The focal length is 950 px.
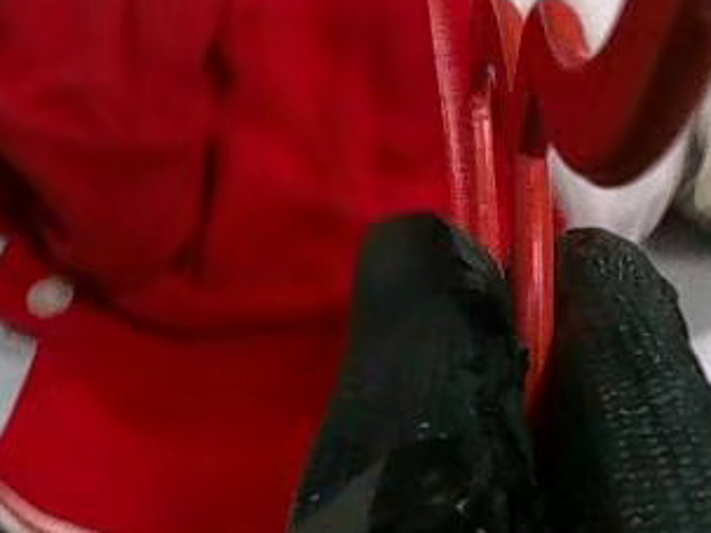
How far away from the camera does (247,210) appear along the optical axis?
0.734ft

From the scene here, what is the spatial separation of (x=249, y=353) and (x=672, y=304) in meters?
0.157

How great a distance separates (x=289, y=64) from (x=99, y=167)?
62mm

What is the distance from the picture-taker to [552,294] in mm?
78

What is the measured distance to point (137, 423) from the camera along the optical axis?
0.732 feet

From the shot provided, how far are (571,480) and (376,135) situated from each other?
18.8cm

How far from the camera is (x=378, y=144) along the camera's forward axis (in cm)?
24.5

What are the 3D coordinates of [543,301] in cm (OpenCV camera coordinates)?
(1.5, 0.3, 7.7)

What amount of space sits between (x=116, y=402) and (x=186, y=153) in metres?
0.059

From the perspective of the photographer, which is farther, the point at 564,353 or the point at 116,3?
the point at 116,3

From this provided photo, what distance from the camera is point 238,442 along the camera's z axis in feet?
0.719

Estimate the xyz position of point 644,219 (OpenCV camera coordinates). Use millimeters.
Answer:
(81, -13, 262)

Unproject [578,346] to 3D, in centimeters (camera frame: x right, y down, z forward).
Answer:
(1.7, 0.6, 7.2)

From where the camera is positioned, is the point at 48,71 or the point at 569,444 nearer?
the point at 569,444

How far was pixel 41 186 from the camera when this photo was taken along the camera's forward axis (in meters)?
0.213

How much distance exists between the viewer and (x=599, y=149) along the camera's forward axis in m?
0.061

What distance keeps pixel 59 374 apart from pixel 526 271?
0.173 m

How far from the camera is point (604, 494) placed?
0.061m

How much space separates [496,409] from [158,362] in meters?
0.176

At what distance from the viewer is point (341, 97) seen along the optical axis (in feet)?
0.822

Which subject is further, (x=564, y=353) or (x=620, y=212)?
(x=620, y=212)
